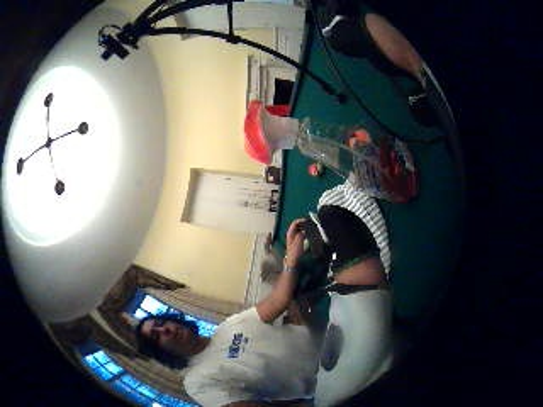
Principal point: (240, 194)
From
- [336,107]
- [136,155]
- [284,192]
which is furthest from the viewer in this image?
[136,155]

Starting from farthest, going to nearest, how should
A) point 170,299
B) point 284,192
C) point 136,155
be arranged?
1. point 136,155
2. point 170,299
3. point 284,192

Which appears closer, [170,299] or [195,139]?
[170,299]

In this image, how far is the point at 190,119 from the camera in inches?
111.62

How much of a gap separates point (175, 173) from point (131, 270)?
9.249 feet

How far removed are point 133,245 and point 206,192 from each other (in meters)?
2.48

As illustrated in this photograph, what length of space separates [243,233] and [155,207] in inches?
103.51

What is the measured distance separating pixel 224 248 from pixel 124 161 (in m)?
3.13

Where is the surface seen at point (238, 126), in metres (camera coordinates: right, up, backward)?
(-0.043, 1.536, -2.732)

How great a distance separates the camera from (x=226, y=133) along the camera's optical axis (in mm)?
2864

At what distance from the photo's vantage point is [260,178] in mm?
3250

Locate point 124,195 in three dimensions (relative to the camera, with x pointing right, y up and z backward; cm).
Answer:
(-283.1, -2.9, -254.0)

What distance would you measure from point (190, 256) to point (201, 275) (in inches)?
19.40

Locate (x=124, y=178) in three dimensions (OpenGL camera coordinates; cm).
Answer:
(-278.4, 38.2, -248.5)

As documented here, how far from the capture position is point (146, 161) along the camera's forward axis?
9.639 ft

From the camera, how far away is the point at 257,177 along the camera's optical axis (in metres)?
3.26

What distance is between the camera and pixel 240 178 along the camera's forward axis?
132.30 inches

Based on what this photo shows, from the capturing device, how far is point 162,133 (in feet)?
10.05

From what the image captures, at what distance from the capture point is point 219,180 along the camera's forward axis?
3446 mm

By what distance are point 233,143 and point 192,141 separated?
1082 millimetres

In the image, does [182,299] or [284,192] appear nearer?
[284,192]

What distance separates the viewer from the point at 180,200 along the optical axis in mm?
3372
